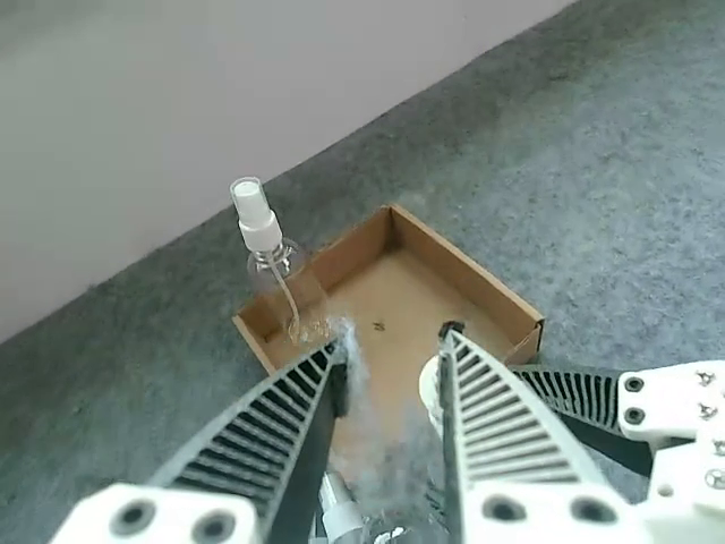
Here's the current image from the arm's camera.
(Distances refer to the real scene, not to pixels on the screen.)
point x=56, y=298 → point x=522, y=81 length ... 496 millimetres
closer: point x=56, y=298 or point x=420, y=404 ... point x=420, y=404
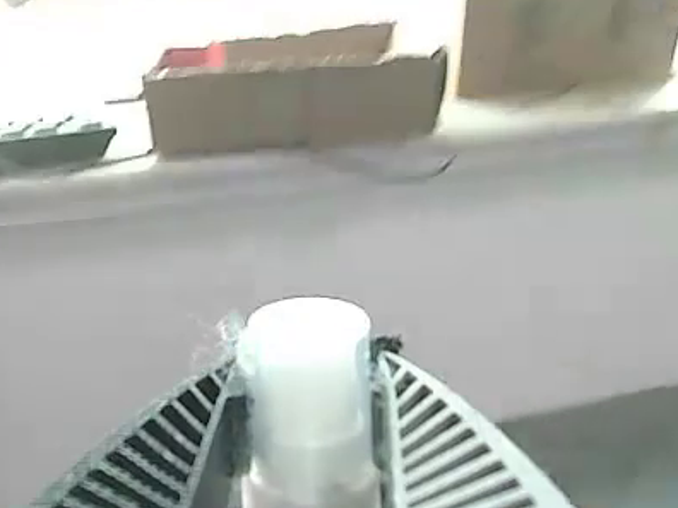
point x=428, y=445 → point x=612, y=421 length ... 551 millimetres
closer: point x=100, y=293 or point x=603, y=170 ... point x=100, y=293
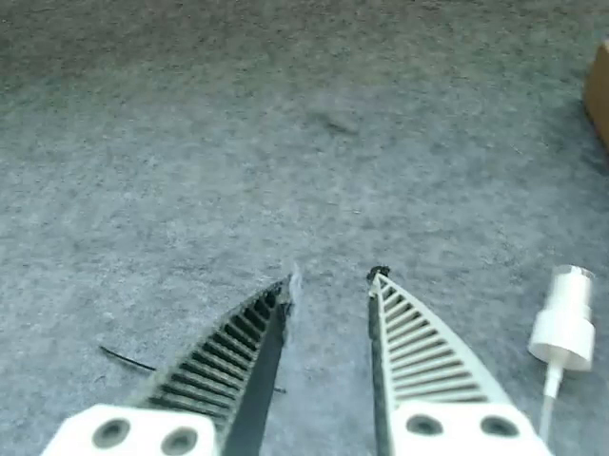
point x=415, y=169 → point x=584, y=152 length ... 92 millimetres
closer: point x=584, y=152 or point x=31, y=232 ... point x=584, y=152
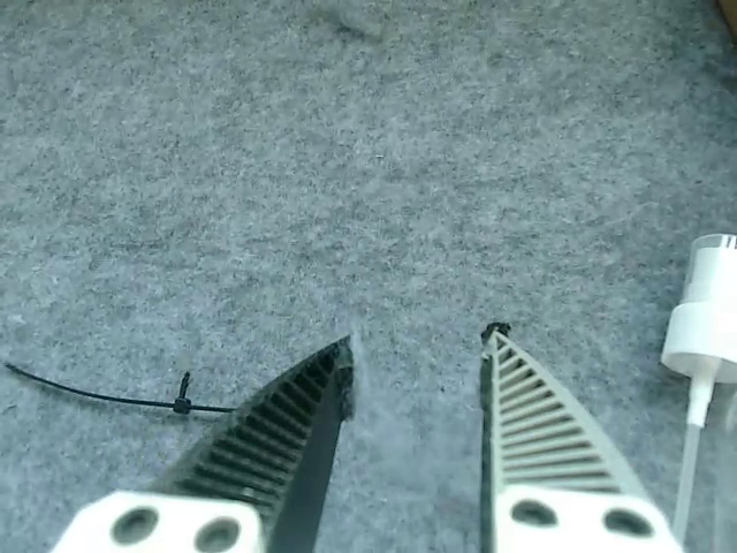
point x=540, y=403 → point x=704, y=57 length ... 177 millimetres
closer: point x=704, y=57 or point x=334, y=372 ... point x=334, y=372
